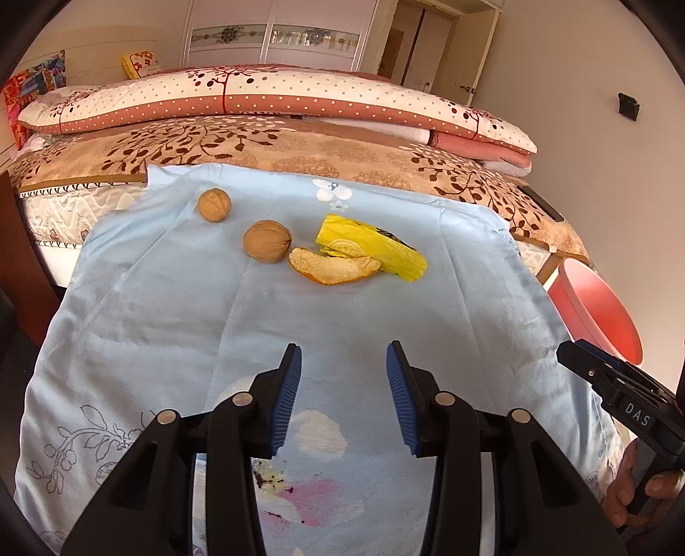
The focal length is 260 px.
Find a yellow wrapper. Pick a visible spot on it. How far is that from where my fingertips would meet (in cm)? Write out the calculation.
Where the fingertips would meet: at (343, 350), depth ≈ 13.1 cm
Yellow wrapper: at (377, 248), depth ≈ 21.6 cm
Ahead = object depth - fingertip depth = 21.6 - 13.1 = 8.5 cm
Right of the fingertips ≈ 2.8 cm
Down from the fingertips ≈ -6.2 cm
Distance = √(ahead² + right² + down²) = √(8.5² + 2.8² + (-6.2)²) = 10.9 cm
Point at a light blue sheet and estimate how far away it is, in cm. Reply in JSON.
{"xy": [385, 325], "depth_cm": 19.3}
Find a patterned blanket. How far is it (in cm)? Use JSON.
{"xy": [300, 150], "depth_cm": 39.4}
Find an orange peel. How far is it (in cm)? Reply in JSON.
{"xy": [334, 267], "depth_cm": 20.9}
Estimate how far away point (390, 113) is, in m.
0.503
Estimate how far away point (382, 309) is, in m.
0.204
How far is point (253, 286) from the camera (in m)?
0.191
